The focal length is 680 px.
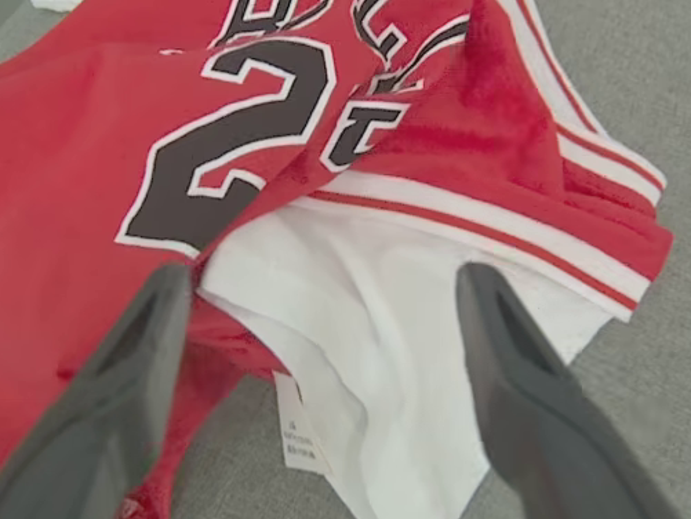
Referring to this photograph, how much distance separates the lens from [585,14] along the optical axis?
0.289m

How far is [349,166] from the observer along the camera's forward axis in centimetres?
21.2

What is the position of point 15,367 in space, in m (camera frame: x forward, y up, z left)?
(0.171, -0.028, 0.085)

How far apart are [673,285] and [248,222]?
0.157 metres

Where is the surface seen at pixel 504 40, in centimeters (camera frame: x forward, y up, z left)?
(23.0, 7.5, -5.4)

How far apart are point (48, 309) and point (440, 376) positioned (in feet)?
0.376

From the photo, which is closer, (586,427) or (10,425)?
(586,427)

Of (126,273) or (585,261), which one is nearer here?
(126,273)

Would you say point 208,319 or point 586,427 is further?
point 208,319

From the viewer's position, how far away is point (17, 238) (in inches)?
7.31

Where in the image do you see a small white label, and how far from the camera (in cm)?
(298, 441), 20.3 cm

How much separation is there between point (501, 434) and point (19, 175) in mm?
172

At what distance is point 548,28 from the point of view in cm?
28.1

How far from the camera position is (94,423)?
7.7 cm

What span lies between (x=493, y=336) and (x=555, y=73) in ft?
0.675

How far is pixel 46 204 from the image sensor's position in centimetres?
18.8

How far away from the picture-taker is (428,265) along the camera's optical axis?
0.716ft

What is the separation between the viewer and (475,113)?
22.7 centimetres
